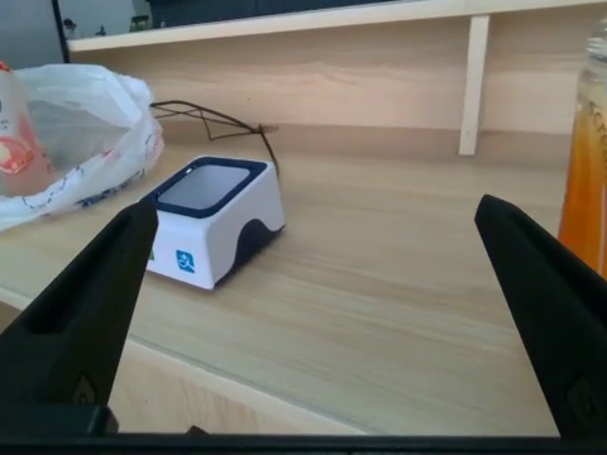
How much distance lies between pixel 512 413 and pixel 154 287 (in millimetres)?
271

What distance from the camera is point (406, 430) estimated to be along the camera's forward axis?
217mm

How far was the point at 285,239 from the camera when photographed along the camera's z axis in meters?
0.391

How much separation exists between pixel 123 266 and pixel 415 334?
22.0 centimetres

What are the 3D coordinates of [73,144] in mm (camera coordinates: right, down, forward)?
(-375, -135, 664)

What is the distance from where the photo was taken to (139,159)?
1.775 ft

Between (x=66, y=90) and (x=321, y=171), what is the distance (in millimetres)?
412

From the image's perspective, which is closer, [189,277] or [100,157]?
[189,277]

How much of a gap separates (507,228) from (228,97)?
0.736m

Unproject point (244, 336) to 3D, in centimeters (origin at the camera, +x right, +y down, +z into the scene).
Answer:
(-4.1, 7.6, 28.7)

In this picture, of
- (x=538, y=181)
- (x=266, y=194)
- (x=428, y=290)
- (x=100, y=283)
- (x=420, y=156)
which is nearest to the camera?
(x=100, y=283)

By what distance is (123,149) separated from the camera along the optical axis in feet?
1.719

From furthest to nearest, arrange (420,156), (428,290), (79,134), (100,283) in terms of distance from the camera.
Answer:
(79,134), (420,156), (428,290), (100,283)

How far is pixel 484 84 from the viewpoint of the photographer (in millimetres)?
548

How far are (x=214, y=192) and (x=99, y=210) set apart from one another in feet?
0.741

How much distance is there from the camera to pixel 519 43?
19.97 inches

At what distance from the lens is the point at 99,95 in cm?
61.9

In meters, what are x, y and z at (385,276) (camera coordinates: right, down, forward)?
(0.063, 0.038, 0.327)

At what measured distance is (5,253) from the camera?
428 millimetres

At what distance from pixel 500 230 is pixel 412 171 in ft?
1.311

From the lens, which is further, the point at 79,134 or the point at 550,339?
the point at 79,134

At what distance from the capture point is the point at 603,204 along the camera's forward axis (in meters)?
0.173
